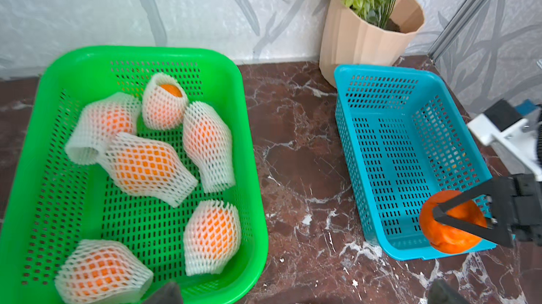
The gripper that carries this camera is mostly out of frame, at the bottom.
Question: After going 20 in forward, am I still short of the green basket near (123, 54)?
(A) No
(B) Yes
Answer: (A)

Question: What's the planar correction from the current tool axis to the green basket near (123, 54)?
(A) left: 11.1 in, then down: 1.8 in
(B) right: 11.1 in, then down: 1.8 in
(C) right: 11.1 in, then up: 1.8 in
(D) left: 11.1 in, then up: 1.8 in
Answer: (D)

